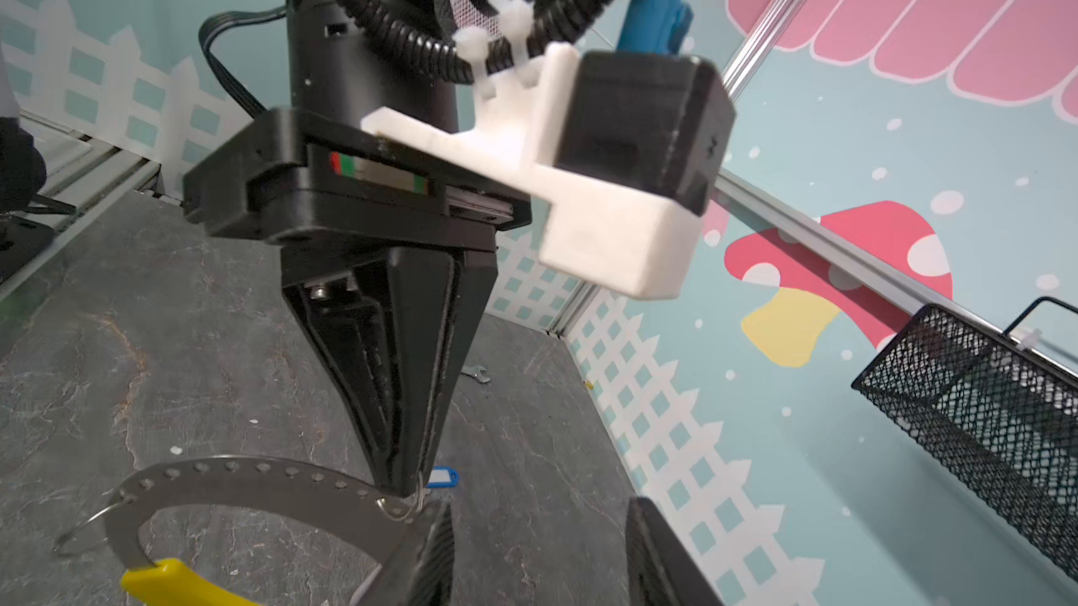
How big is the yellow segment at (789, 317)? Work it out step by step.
Real size ≈ 9.7 cm
Edge pixels: (766, 355), (806, 291)
Apparent size = √((806 - 766)² + (355 - 291)²) = 75 px
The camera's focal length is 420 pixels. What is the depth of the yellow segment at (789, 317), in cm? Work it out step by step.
Depth = focal length × real size / apparent size = 420 × 9.7 / 75 = 54.3 cm
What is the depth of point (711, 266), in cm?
70.2
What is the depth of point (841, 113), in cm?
60.6
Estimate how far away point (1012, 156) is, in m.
0.45
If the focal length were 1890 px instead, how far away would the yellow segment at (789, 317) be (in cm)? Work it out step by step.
Depth = focal length × real size / apparent size = 1890 × 9.7 / 75 = 244.4 cm
